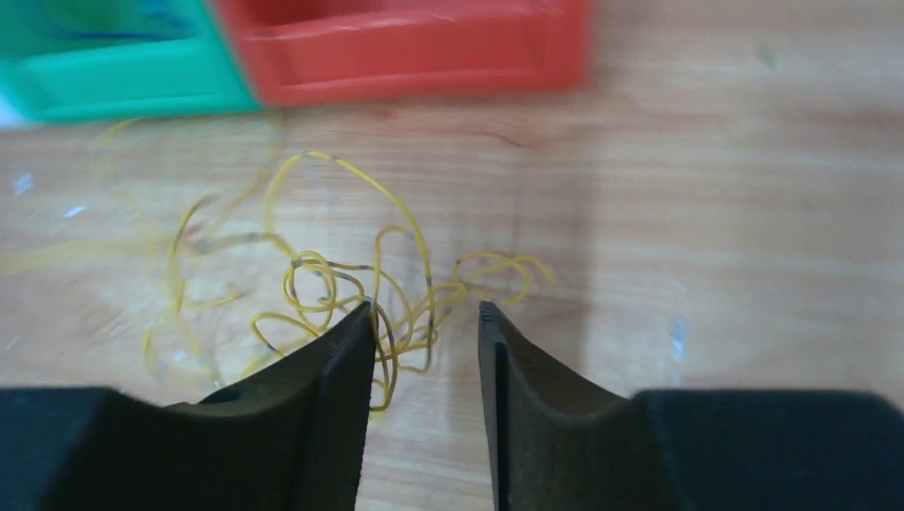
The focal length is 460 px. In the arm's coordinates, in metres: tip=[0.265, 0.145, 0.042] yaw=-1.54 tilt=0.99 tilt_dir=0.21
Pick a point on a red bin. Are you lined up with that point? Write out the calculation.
Red bin: at (327, 50)
Spot straight below the gripper: (454, 310)
Gap right in the picture ≈ -0.033 m
Gap up in the picture ≈ 0.089 m
Picture right, in the arm's axes = (cos(yaw), sin(yaw)) = (cos(-1.54), sin(-1.54)) = (0.031, -1.000)
Picture up, in the arm's axes = (-sin(yaw), cos(yaw)) = (1.000, 0.031)
Move = gap right × picture right + gap up × picture up = -0.033 × (0.031, -1.000) + 0.089 × (1.000, 0.031) = (0.088, 0.036) m
Goal = tip + move = (0.265, 0.145) + (0.088, 0.036) = (0.353, 0.181) m
Length of the move = √(0.088² + 0.036²) = 0.095 m
Lined up (within 0.02 m)? 0.095 ≥ 0.02, so no
